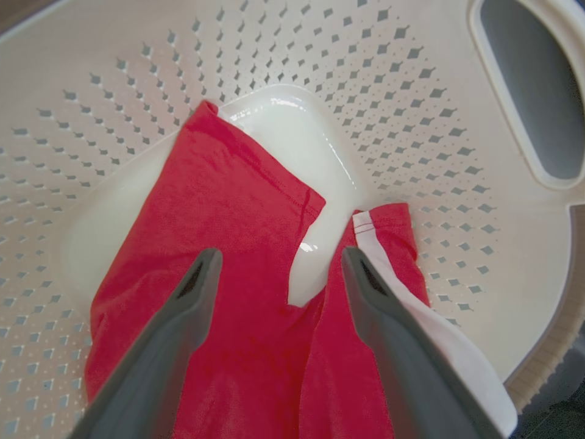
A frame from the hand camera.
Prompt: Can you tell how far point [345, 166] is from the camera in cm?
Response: 26.7

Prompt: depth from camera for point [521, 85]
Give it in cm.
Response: 14.2

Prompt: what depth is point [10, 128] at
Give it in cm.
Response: 11.3

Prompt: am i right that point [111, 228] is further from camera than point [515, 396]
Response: Yes

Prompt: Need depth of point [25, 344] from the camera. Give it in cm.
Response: 14.8

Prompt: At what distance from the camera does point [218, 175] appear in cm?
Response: 22.7

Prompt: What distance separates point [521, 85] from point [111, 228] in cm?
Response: 26.1

